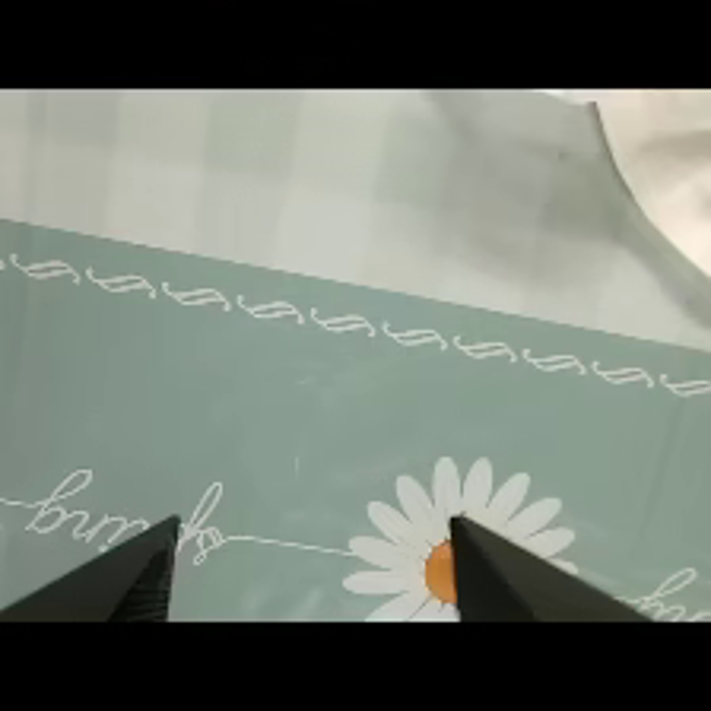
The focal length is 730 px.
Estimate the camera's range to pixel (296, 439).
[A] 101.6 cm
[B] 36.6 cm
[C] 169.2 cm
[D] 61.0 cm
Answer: [B] 36.6 cm
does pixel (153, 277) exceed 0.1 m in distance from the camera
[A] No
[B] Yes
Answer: [B] Yes
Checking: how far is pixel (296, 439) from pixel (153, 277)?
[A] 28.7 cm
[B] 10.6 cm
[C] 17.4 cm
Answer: [B] 10.6 cm
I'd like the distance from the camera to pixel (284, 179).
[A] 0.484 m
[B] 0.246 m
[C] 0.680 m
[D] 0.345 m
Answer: [D] 0.345 m
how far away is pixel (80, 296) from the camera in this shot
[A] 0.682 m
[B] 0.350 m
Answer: [B] 0.350 m
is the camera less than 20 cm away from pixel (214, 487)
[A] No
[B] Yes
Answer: [A] No
